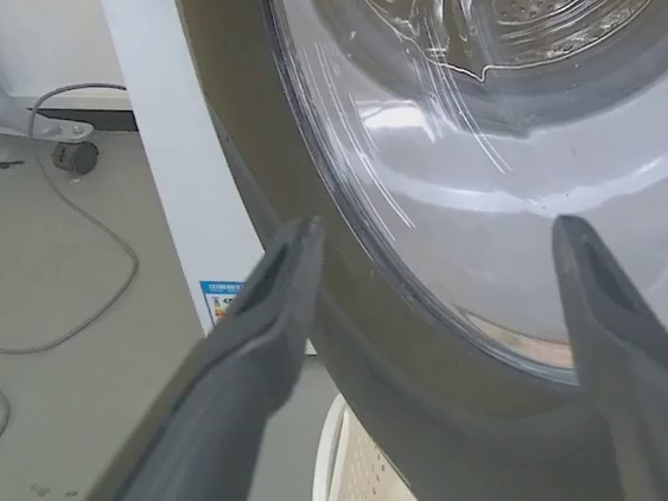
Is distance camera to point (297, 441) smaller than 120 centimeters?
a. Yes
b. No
a
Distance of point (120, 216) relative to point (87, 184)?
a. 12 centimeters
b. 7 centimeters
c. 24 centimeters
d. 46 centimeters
a
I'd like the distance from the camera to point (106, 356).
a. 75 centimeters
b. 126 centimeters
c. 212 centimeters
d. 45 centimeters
a
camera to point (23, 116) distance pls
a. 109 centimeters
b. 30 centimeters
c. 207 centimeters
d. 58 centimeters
a
